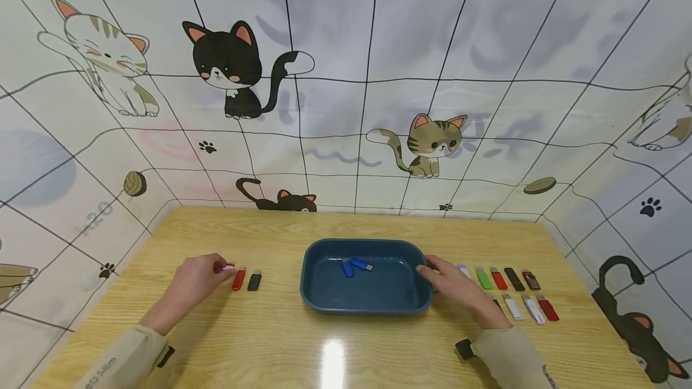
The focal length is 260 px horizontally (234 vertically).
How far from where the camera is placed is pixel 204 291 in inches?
16.80

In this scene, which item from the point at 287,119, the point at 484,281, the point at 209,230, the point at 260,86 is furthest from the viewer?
the point at 209,230

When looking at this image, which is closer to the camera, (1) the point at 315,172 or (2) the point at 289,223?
(1) the point at 315,172

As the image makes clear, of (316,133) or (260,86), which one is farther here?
(316,133)

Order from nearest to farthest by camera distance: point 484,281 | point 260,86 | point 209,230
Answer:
point 260,86 < point 484,281 < point 209,230

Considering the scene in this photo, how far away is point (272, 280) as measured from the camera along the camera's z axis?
0.54m

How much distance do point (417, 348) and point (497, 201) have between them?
415 mm

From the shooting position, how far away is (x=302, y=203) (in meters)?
0.68

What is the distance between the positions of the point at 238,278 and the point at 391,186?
1.332 feet

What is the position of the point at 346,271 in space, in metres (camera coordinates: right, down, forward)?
(0.010, 0.181, 0.552)

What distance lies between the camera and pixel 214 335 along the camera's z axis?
462mm

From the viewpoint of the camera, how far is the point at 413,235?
63.7cm

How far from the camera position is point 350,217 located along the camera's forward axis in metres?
0.69

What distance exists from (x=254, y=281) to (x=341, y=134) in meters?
0.38

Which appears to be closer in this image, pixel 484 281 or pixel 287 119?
pixel 287 119

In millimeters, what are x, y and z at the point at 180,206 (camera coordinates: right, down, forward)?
(-435, 34, 693)

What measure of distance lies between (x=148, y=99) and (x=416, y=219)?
64.2 centimetres

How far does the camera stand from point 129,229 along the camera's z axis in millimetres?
549

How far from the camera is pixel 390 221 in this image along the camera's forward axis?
67.8 cm

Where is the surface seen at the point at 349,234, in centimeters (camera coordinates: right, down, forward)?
(1.9, 10.7, 63.8)

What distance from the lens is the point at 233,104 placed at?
460 mm

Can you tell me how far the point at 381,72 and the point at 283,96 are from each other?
171mm

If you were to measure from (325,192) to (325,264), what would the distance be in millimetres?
193
